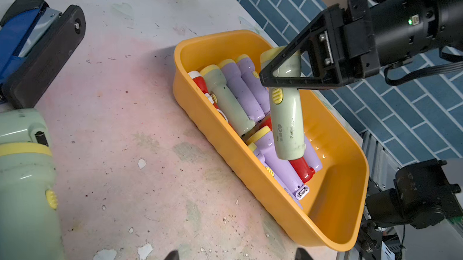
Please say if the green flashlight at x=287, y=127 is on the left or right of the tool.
Right.
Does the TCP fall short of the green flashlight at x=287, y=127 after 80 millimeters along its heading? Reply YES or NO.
YES.
